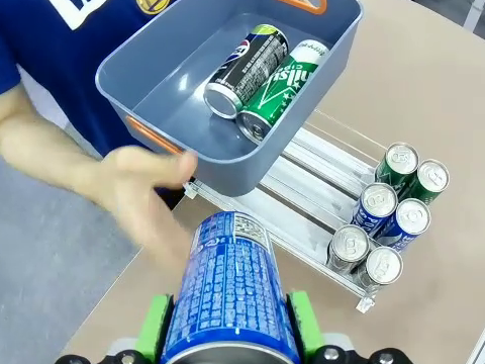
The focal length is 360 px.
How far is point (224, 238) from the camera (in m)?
0.17
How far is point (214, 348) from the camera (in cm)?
9.9
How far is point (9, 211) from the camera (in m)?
1.76
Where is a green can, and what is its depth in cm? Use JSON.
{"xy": [286, 74], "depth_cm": 39.0}
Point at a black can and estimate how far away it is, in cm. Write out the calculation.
Position in the image: (246, 53)
Opposite edges: (229, 57), (262, 84)
Apparent size = √((262 - 229)² + (84 - 57)²) = 43 px
Actual size ≈ 5.0 cm
Distance = focal length × actual size / apparent size = 360 × 5.0 / 43 = 41.9 cm
